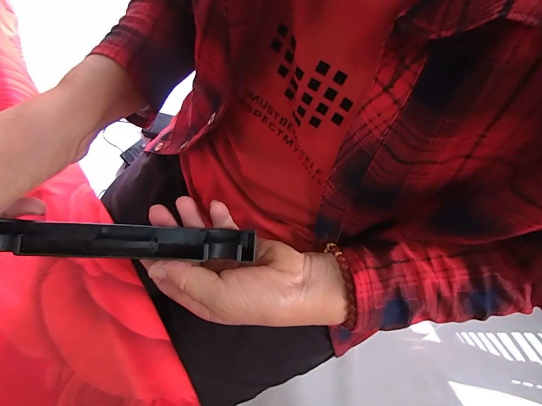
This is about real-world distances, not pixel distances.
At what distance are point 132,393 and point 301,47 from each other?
12.42 inches

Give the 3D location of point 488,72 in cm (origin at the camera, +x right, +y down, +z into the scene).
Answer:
(8.6, -5.2, 12.4)

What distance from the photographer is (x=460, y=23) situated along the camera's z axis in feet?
0.330

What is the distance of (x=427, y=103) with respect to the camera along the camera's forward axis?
0.149 meters

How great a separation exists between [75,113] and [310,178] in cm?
18.5

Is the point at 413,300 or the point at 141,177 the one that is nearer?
the point at 413,300

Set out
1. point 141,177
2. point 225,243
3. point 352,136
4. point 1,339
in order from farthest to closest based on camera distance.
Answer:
point 141,177 > point 1,339 > point 225,243 > point 352,136

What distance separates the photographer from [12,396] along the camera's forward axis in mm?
274

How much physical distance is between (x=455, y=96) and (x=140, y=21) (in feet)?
0.922

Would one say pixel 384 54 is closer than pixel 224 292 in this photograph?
Yes

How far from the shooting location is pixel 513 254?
224 mm

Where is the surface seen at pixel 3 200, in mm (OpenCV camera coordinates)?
(-173, -1, 199)

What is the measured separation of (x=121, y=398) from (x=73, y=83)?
10.68 inches

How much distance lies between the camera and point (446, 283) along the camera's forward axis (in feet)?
0.782

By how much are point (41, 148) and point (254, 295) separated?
0.577ft

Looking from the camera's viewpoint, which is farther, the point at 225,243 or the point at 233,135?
the point at 233,135

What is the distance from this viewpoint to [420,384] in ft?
2.470

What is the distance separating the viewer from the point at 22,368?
281 millimetres

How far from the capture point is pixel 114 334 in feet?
0.972

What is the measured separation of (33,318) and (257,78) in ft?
1.007

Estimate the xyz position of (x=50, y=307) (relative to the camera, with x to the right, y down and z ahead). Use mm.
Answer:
(-215, 102, 299)

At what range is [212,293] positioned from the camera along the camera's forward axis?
218 mm

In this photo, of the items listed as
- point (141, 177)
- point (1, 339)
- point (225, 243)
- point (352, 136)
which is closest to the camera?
point (352, 136)
